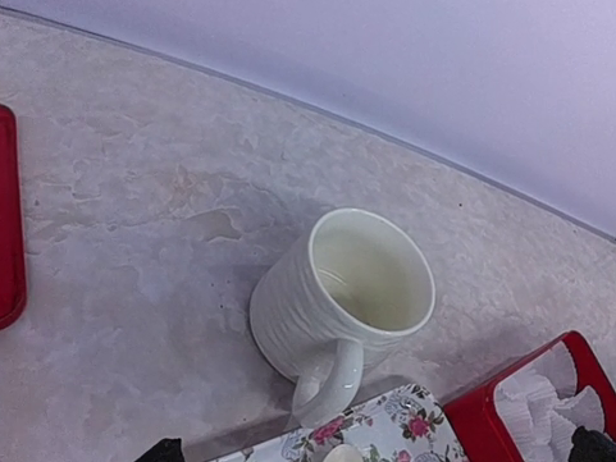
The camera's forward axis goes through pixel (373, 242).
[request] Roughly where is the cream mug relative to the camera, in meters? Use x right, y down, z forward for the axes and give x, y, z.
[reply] -0.016, 0.034, 0.326
